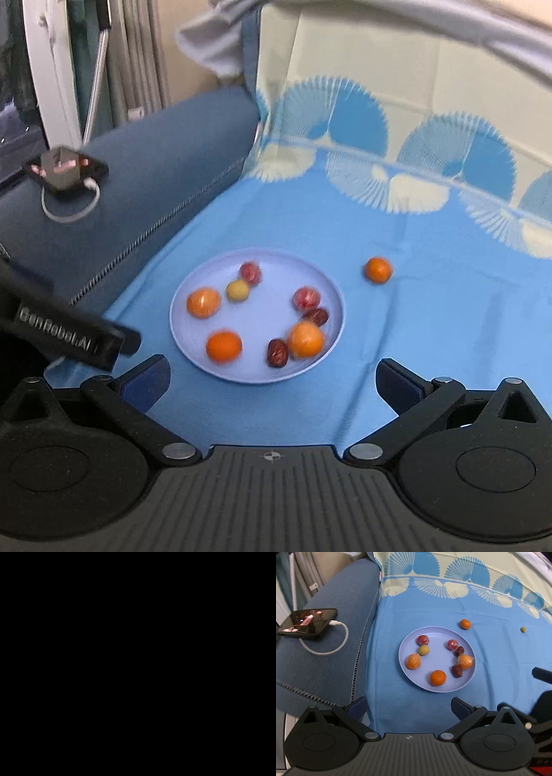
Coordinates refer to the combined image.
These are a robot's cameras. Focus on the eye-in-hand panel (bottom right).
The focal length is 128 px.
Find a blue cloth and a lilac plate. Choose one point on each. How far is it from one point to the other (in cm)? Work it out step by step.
Blue cloth: pixel (500, 655), depth ≈ 33.8 cm
Lilac plate: pixel (403, 648), depth ≈ 33.3 cm
Offset in the image plane ≈ 30.8 cm
Depth offset = 33.8 − 33.3 = 0.5 cm
Straight-line distance = √(offset in the image plane² + depth offset²) = √(30.8² + 0.5²) = 30.8 cm
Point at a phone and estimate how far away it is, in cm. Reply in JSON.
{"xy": [309, 622], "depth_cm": 18.0}
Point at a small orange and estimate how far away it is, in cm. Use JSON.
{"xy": [465, 624], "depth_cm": 38.6}
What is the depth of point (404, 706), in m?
0.275
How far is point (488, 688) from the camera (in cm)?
28.7
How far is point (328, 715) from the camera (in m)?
0.080
